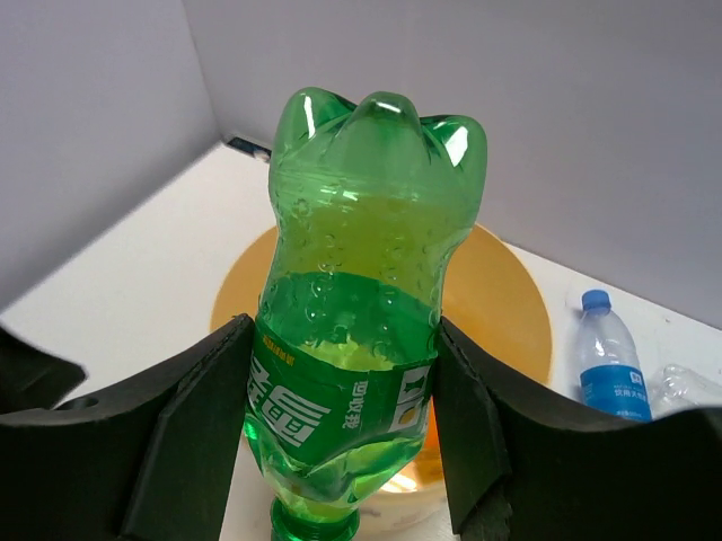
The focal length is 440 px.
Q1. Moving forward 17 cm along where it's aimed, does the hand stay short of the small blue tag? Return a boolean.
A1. false

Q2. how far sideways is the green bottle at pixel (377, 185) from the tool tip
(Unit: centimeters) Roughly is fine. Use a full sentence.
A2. Lining my fingers up with the green bottle takes a sideways move of 1 cm to the right.

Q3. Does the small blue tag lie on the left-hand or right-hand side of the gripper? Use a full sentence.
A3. Measured against the claw, the small blue tag lies right.

